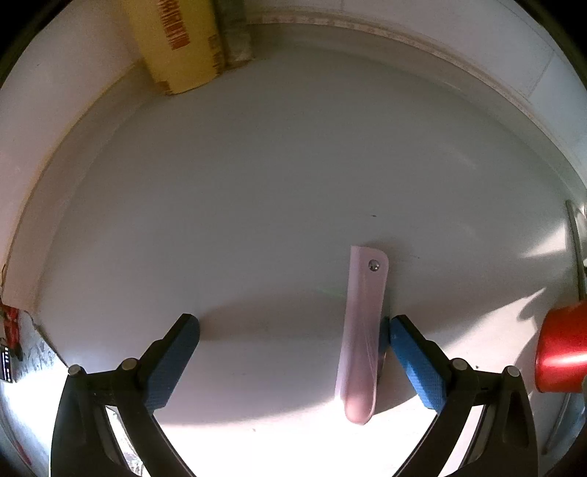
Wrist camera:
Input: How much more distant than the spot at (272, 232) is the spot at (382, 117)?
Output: 3.3 centimeters
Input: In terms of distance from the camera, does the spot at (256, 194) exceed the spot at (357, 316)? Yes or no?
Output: yes
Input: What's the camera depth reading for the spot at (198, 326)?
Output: 11.6 centimeters
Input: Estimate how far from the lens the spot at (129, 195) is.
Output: 14.9 centimeters
